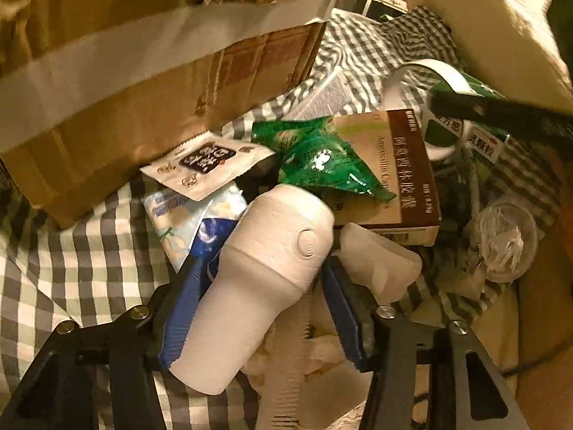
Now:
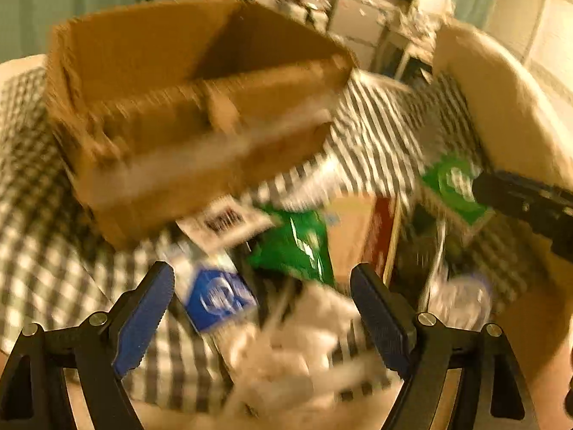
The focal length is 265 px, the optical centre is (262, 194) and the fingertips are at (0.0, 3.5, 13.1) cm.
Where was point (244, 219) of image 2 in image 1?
[235, 150]
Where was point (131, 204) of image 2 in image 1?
[56, 134]
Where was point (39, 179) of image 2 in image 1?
out of view
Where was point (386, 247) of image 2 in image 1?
[425, 166]
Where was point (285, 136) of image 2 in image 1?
[273, 37]
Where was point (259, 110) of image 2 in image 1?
out of view
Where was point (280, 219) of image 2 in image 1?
[292, 133]
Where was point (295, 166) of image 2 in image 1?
[283, 94]
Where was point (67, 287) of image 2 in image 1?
out of view
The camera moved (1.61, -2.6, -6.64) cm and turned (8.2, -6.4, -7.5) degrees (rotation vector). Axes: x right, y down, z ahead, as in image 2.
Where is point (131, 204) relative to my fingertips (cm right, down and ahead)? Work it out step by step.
Same point in image 1: (56, 134)
Lens distortion: too large to triangulate
Estimated depth ≈ 15.6 cm
Right of the camera ≈ -8.5 cm
Down from the camera ≈ 0.7 cm
Offset = (right, down, depth) - fingertips = (-8.5, 0.7, 15.6) - (0.0, 3.5, 13.1) = (-8.5, -2.8, 2.5) cm
If I closed now, would that point be between the fingertips? no
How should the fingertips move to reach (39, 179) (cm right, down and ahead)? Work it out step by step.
Same point in image 1: out of view, so can't triangulate
Estimated depth ≈ 17.4 cm
Right of the camera ≈ -19.9 cm
Down from the camera ≈ -1.3 cm
Offset = (right, down, depth) - fingertips = (-19.9, -1.3, 17.4) - (0.0, 3.5, 13.1) = (-19.9, -4.8, 4.3) cm
If I closed now, would that point be between the fingertips? no
